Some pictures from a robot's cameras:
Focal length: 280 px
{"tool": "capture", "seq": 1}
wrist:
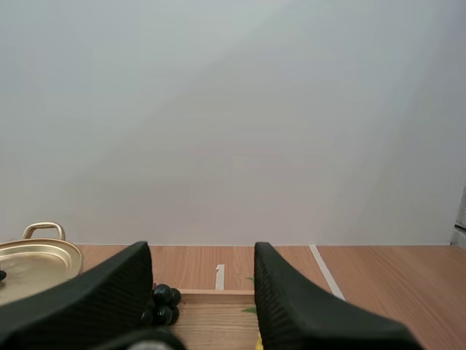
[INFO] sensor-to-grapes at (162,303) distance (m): 0.298
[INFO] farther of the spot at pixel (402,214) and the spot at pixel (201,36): spot at pixel (402,214)
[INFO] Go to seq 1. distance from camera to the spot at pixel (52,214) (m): 0.496
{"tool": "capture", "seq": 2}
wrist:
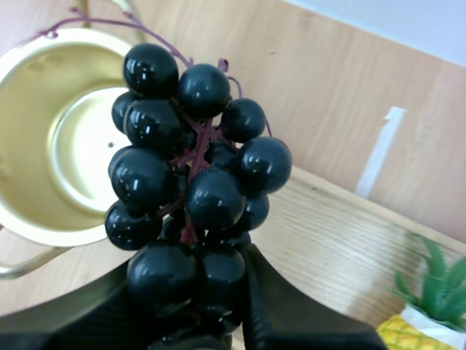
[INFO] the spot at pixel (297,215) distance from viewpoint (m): 0.254
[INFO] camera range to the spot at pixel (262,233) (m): 0.256
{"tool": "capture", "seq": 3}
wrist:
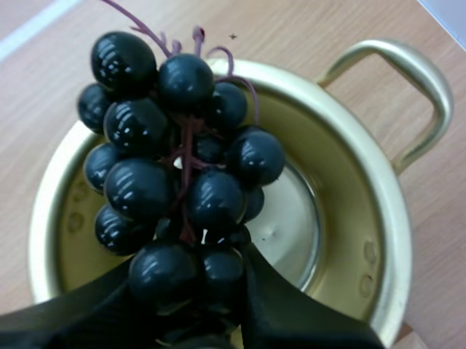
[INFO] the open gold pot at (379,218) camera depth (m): 0.116
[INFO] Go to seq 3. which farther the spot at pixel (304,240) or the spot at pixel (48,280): spot at pixel (304,240)
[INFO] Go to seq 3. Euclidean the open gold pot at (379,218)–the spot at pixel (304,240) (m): 0.076
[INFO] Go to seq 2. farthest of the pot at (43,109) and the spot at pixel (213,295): pot at (43,109)
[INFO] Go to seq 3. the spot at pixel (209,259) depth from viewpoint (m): 0.090
